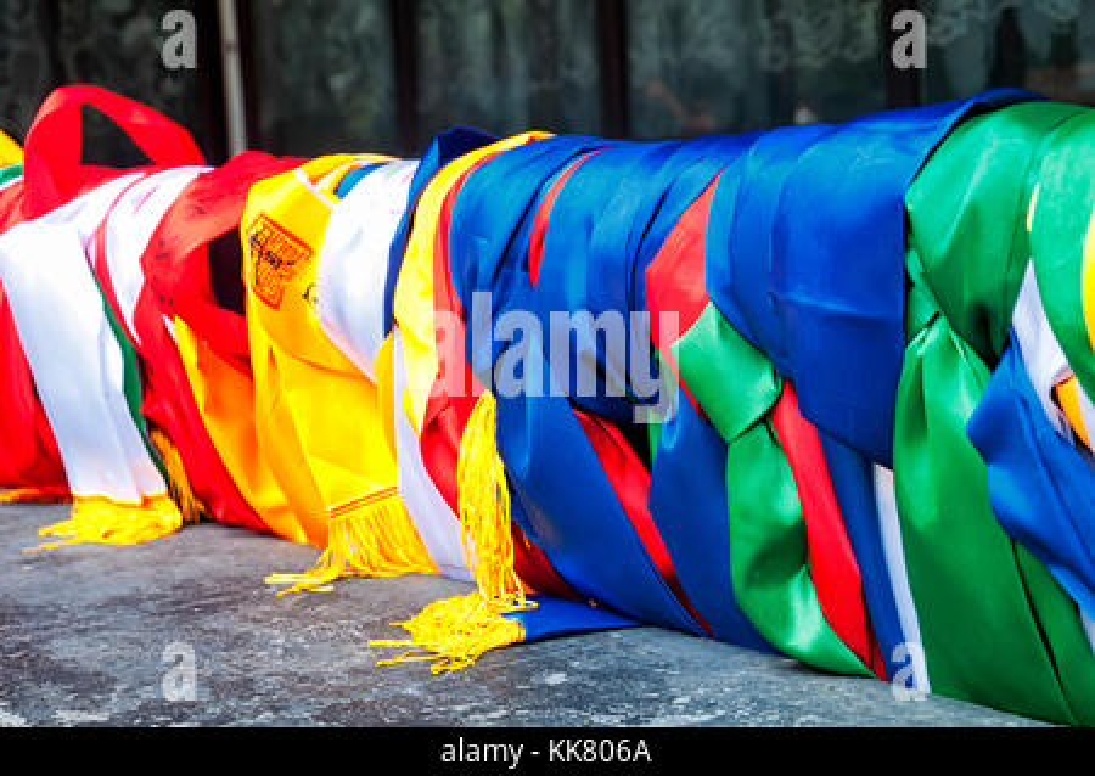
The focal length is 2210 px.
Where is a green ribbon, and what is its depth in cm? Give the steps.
Position in the image: (762, 495)
Endpoints: (709, 305), (811, 665)
Size in pixels = sqrt((811 - 709)^2 + (665 - 305)^2) = 374 px
Actual size: about 30.0 cm
Depth = focal length * actual size / size in pixels = 2210 * 30.0 / 374 = 177.3 cm
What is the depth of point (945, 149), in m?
1.667
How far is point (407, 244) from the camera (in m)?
2.119
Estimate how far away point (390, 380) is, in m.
2.111
